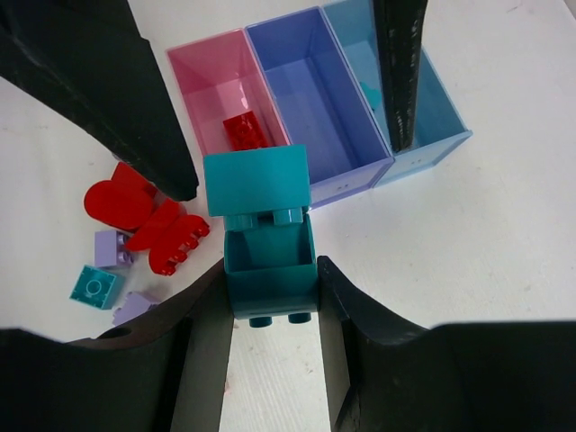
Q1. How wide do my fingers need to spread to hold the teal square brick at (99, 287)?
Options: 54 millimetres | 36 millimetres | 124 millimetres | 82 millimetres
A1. 36 millimetres

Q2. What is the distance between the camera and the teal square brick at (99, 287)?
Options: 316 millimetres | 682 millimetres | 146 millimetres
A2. 316 millimetres

